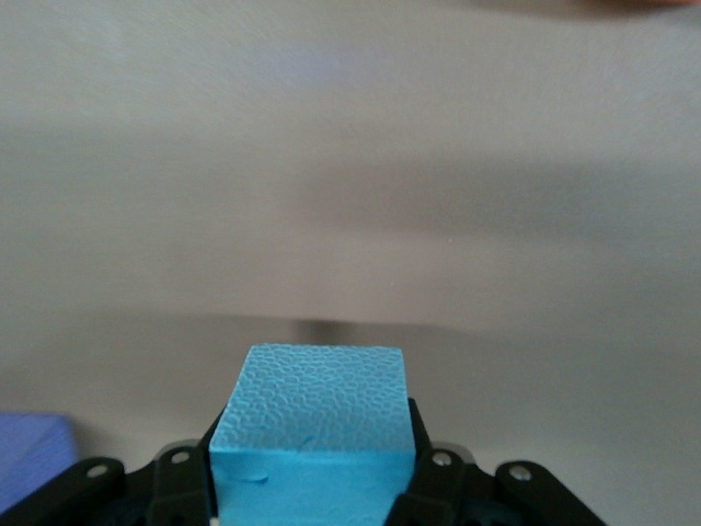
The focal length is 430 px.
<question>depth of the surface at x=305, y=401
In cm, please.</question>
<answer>13.7 centimeters</answer>
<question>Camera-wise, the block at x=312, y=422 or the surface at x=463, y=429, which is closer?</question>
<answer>the block at x=312, y=422</answer>
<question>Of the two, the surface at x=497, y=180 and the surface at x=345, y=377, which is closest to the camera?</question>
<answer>the surface at x=345, y=377</answer>
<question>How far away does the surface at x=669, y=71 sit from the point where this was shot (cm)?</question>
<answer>16.5 centimeters</answer>
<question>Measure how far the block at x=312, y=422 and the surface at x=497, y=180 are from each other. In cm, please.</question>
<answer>12.4 centimeters</answer>
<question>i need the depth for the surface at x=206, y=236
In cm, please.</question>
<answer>19.1 centimeters</answer>
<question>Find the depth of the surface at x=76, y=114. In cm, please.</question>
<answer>17.4 centimeters</answer>
